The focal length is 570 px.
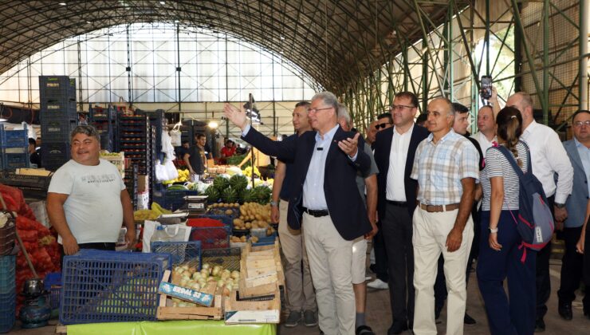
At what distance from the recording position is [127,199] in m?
4.15

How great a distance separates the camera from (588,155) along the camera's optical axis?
439 cm

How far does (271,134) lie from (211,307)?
3022 centimetres

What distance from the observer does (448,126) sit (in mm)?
3469

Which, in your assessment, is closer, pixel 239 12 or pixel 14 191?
pixel 14 191

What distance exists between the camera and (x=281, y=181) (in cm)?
457

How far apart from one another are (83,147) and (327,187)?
163 centimetres

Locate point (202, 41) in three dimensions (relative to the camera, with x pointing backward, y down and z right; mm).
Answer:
(-31547, -6895, -5100)

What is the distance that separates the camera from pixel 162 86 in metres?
32.1

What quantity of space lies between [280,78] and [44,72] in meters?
13.0

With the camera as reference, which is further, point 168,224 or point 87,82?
point 87,82

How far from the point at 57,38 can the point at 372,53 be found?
1839 centimetres

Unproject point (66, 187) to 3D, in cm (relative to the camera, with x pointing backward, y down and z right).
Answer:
(-367, 12, -146)

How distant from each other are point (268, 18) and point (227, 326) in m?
23.9

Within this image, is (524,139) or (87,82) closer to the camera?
(524,139)

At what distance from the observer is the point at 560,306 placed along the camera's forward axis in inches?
174

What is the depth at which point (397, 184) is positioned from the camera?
3.91 metres

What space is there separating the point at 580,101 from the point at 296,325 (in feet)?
16.6

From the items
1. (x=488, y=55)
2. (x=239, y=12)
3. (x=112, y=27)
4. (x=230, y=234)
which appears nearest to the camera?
(x=230, y=234)

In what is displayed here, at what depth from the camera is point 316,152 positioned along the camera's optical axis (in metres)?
3.52

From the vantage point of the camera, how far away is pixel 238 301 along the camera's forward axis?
3340mm

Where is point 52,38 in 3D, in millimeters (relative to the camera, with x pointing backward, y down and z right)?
(-30609, -6860, -12934)

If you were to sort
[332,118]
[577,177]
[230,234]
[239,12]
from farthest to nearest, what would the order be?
[239,12] > [230,234] > [577,177] > [332,118]
